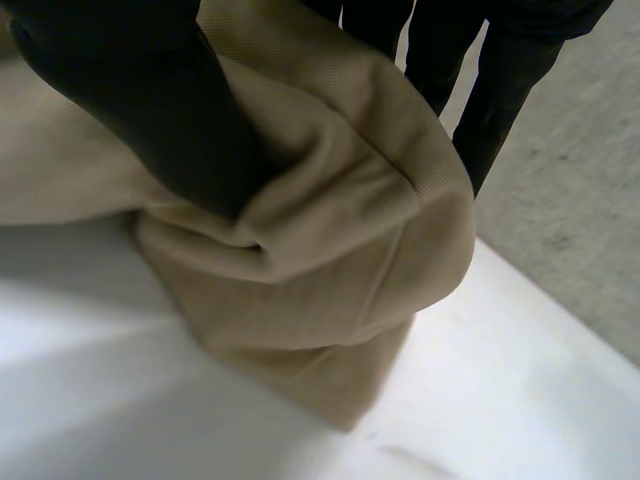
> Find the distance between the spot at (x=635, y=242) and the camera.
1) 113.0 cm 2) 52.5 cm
2
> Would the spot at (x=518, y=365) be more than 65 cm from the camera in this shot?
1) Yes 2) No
2
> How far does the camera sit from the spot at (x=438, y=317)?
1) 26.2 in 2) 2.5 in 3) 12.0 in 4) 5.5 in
3
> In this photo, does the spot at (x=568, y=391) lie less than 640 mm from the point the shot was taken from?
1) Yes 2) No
1
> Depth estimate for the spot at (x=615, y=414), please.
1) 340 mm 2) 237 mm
1
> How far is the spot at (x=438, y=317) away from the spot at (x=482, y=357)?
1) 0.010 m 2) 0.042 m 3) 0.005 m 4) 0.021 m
2
